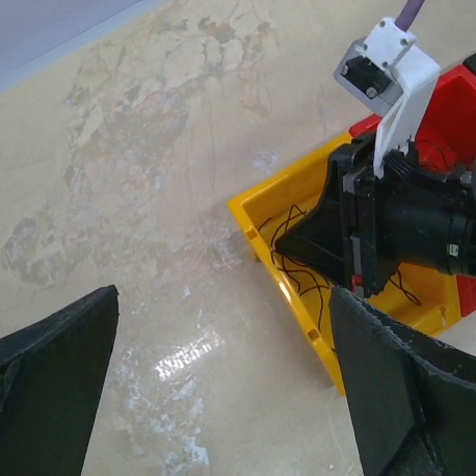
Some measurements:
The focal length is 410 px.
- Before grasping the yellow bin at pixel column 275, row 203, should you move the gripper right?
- Yes.
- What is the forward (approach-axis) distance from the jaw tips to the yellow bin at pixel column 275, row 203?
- The approach depth from the fingertips to the yellow bin at pixel column 275, row 203 is about 178 mm.
